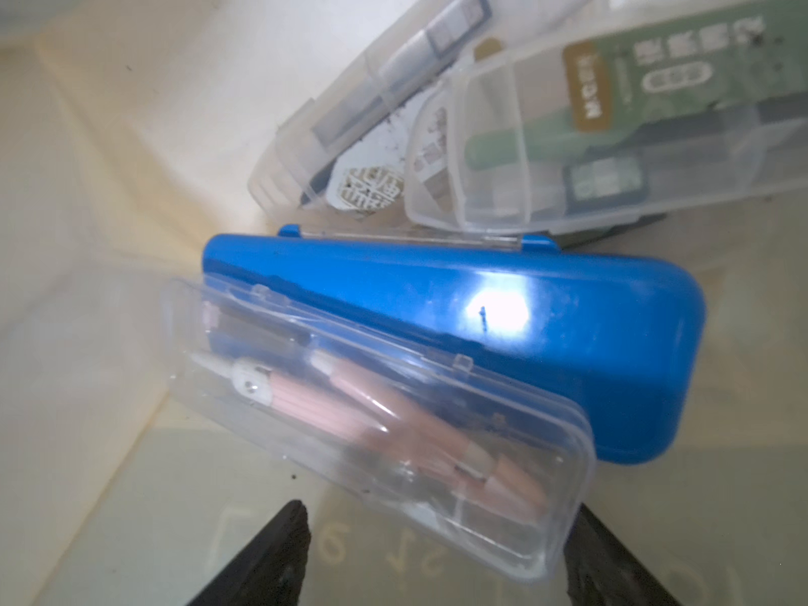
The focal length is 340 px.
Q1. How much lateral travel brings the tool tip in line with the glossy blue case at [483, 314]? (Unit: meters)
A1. 0.014 meters right.

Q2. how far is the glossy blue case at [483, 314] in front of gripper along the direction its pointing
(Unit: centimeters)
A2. 2.4 centimeters.

